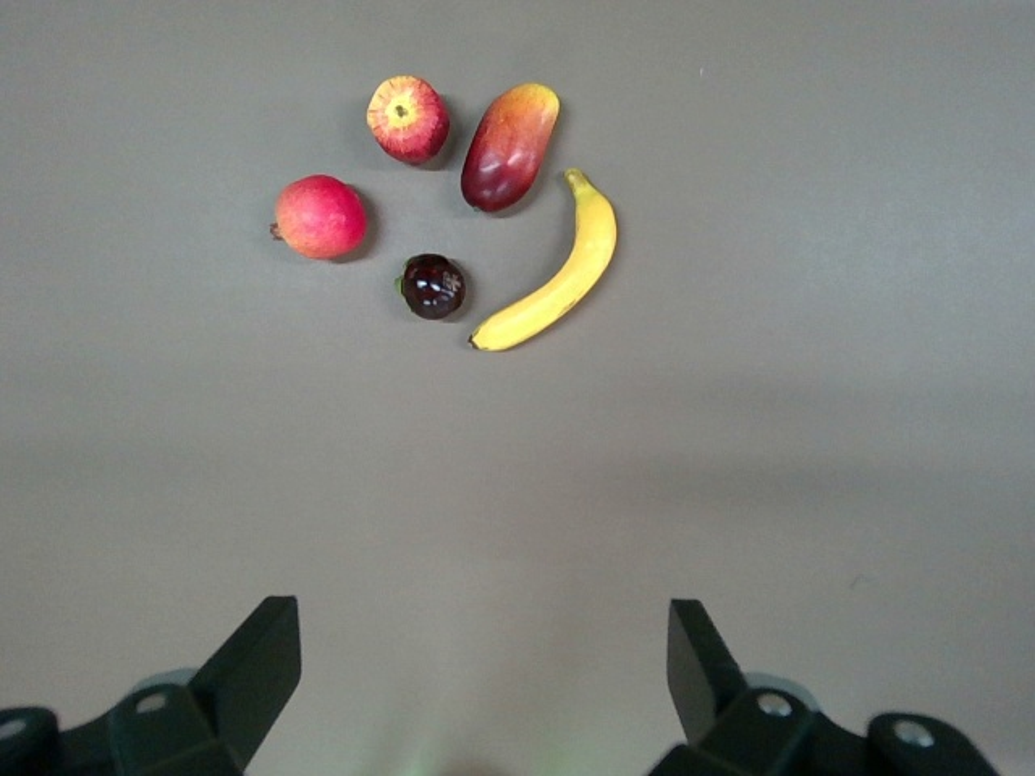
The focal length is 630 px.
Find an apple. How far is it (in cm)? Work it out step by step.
Position in the image: (408, 117)
Opposite edges: (377, 88), (439, 149)
Apparent size = sqrt((439 - 377)^2 + (149 - 88)^2) = 87 px
Physical size ≈ 7.1 cm
Distance = focal length * physical size / apparent size = 630 * 7.1 / 87 = 51.4 cm
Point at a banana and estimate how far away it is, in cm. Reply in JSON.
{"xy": [523, 319], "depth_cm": 58.4}
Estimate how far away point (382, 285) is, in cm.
62.5
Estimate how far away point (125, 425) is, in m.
0.66
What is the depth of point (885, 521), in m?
0.63
